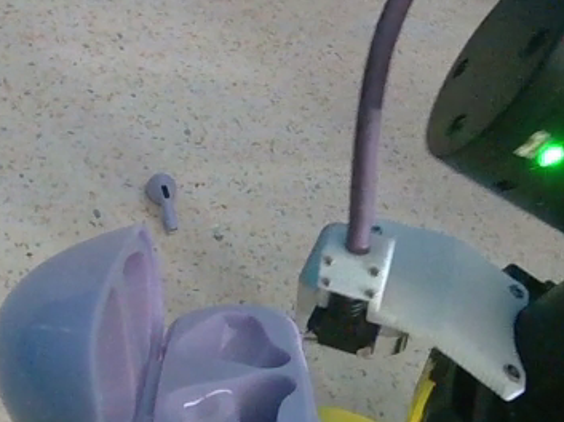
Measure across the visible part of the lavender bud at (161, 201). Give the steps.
True size ~ 2.8 cm
Endpoints: (160, 173), (163, 227)
Apparent size = sqrt((163 - 160)**2 + (227 - 173)**2) = 54 px
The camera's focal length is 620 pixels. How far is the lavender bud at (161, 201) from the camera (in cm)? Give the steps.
Depth = focal length * true size / apparent size = 620 * 2.8 / 54 = 32.1 cm
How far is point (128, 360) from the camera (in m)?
0.07
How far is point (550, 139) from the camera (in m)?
0.13
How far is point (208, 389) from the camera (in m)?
0.08
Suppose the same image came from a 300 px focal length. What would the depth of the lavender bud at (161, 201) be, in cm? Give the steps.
Depth = focal length * true size / apparent size = 300 * 2.8 / 54 = 15.6 cm
